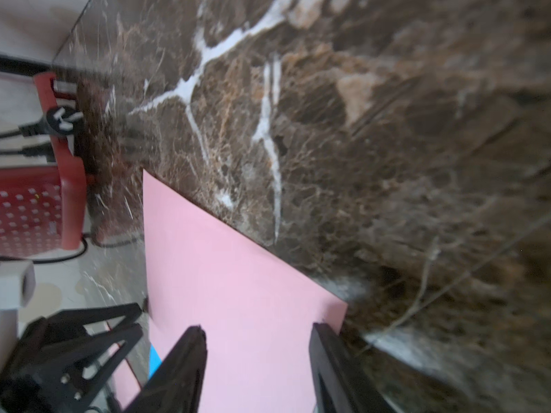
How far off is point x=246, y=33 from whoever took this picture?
It's 101 mm away.

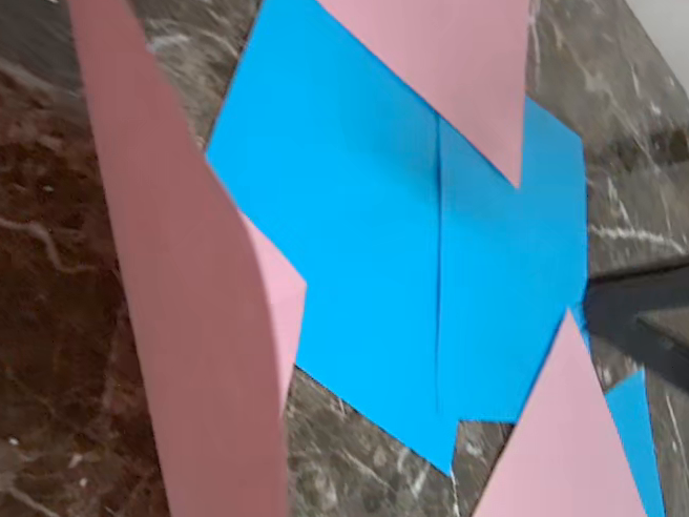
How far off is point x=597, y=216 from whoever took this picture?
It's 539 mm away.

